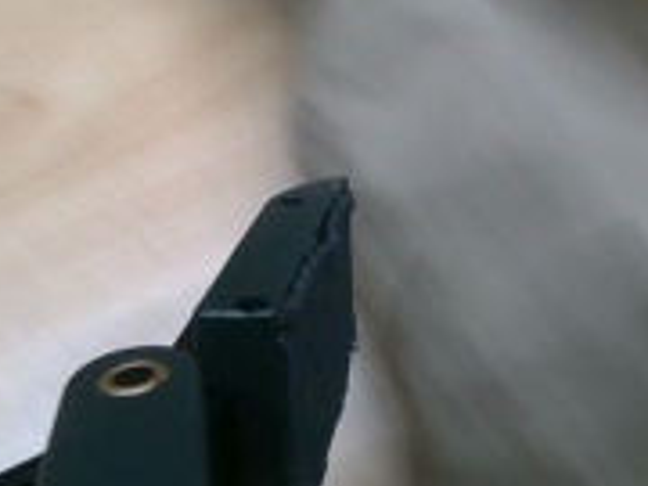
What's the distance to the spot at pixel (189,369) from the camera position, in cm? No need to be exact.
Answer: 7cm.
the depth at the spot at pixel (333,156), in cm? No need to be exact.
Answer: 15cm.
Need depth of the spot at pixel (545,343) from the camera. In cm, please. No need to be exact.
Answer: 12cm.
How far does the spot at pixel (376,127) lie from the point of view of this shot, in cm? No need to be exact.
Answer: 15cm.
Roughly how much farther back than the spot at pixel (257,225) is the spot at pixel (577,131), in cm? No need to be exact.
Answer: 6cm.
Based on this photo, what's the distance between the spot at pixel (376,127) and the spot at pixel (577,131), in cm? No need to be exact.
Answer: 4cm.
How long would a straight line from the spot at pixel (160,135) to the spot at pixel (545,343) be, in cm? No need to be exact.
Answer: 9cm.
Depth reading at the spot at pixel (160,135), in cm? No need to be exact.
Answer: 17cm.
